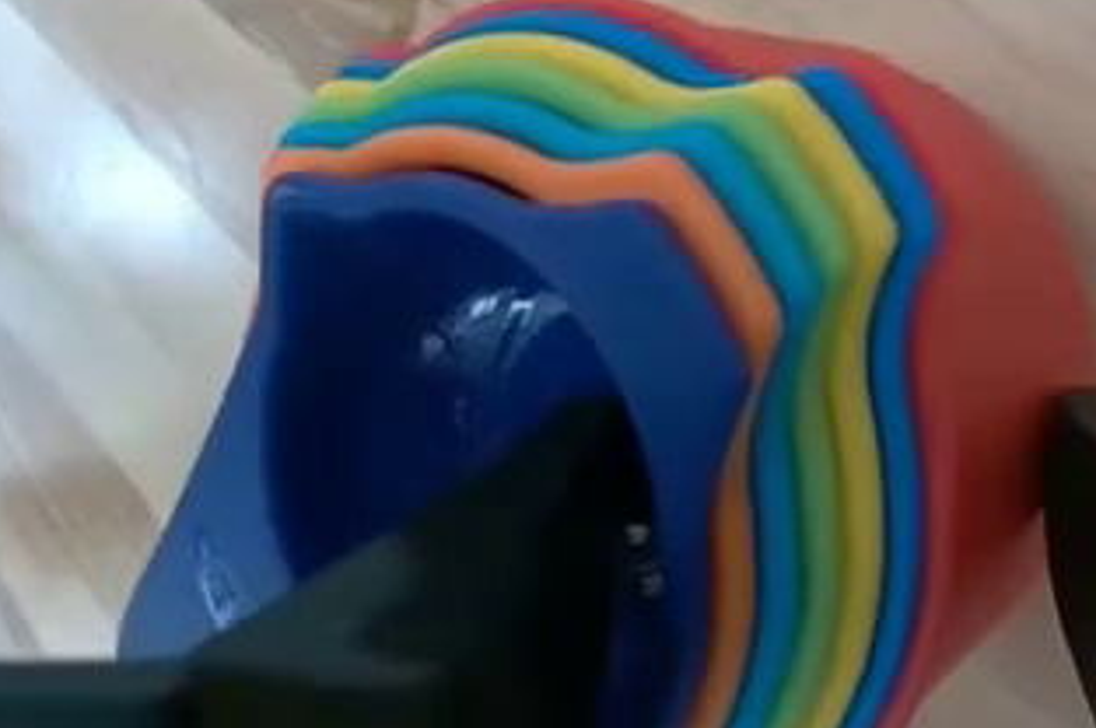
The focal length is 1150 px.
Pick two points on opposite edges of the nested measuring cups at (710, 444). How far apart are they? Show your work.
True size: about 7.3 cm
Edge pixels: (259, 283), (1017, 554)
Apparent size = sqrt((1017 - 259)^2 + (554 - 283)^2) = 805 px
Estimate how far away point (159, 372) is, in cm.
22.1
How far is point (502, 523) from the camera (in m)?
0.077
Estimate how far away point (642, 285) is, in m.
0.086
